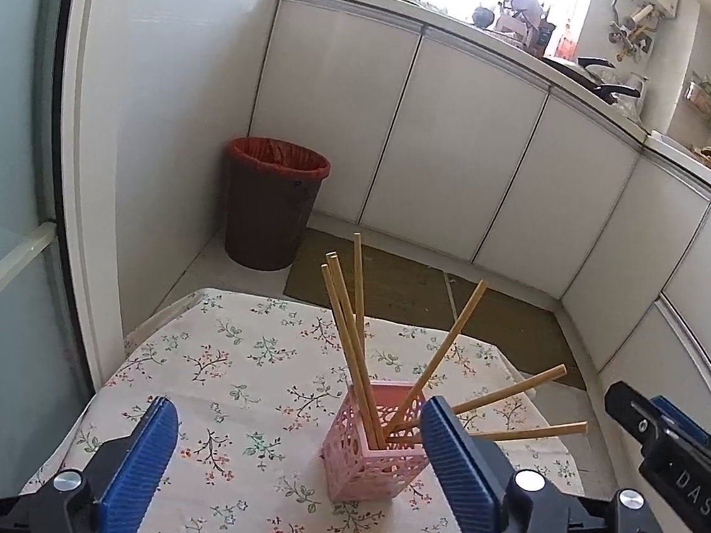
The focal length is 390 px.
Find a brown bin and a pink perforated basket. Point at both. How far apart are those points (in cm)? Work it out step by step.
Brown bin: at (275, 177), depth ~ 86.0 cm
Pink perforated basket: at (359, 474), depth ~ 29.8 cm
Offset across the image ~ 44.4 cm
Depth offset = 86.0 - 29.8 = 56.2 cm
Straight-line distance = sqrt(offset across the image**2 + depth offset**2) = sqrt(44.4**2 + 56.2**2) = 71.6 cm
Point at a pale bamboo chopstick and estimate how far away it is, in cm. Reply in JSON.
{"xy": [482, 286], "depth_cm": 31.9}
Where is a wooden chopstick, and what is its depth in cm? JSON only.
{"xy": [327, 277], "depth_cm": 25.7}
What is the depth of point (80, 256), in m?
0.28
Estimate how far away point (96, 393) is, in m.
0.37
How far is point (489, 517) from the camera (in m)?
0.07
